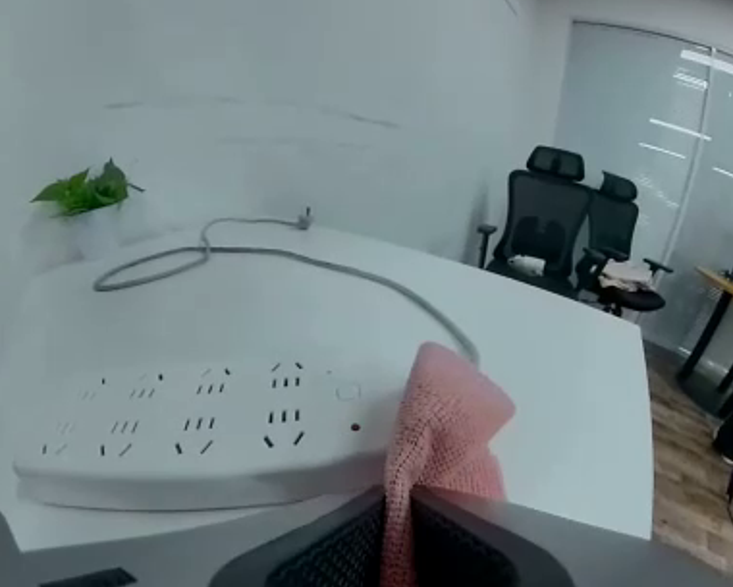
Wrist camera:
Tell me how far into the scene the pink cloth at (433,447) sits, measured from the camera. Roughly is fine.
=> 0.09 m from the camera.
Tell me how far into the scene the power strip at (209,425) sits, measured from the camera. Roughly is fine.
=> 0.13 m from the camera.
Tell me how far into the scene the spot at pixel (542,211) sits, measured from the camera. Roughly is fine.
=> 1.61 m from the camera.
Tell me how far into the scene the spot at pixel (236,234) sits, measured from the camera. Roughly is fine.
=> 0.63 m from the camera.
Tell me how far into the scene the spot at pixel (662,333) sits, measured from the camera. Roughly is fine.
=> 1.73 m from the camera.
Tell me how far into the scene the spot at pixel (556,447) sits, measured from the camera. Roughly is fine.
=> 0.14 m from the camera.
